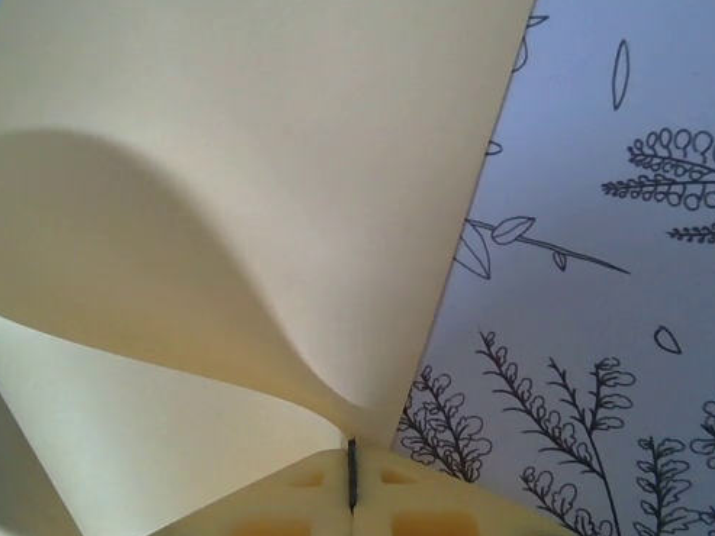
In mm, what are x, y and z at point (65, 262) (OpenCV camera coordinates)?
(-61, -1, 116)

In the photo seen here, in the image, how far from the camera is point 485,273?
85mm

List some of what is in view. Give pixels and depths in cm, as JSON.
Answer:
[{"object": "sheet", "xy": [254, 103], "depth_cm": 9.3}]

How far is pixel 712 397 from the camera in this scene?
0.076 meters

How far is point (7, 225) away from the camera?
0.120m

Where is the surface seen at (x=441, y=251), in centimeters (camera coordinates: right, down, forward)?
(1.3, -0.3, 8.7)

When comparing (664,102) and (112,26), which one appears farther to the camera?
(112,26)

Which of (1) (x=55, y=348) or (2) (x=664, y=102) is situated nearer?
(2) (x=664, y=102)

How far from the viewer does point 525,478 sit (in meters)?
0.088

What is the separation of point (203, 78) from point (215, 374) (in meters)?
0.054

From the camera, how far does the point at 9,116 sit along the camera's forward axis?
0.115 m

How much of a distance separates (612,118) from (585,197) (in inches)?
0.43

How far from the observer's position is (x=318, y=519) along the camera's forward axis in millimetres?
69

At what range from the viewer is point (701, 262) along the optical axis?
74 millimetres

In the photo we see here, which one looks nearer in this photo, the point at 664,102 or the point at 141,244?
the point at 664,102

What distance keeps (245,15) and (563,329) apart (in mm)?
70

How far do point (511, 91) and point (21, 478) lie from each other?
0.466ft

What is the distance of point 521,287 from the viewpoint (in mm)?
83
